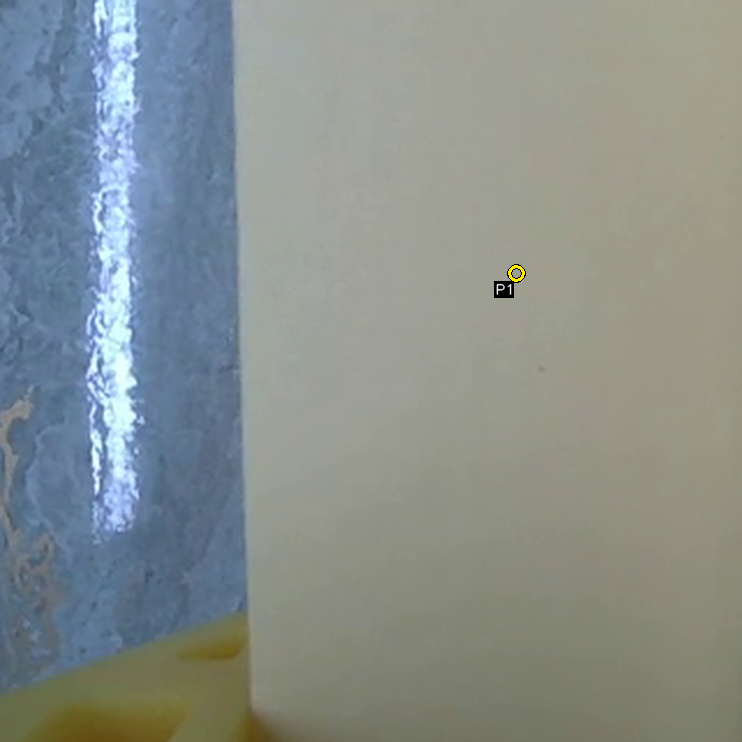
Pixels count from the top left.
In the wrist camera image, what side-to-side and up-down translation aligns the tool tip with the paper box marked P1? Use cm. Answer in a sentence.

Before approaching the paper box marked P1, the arm must first move 0.0 cm to the right and 4.8 cm up.

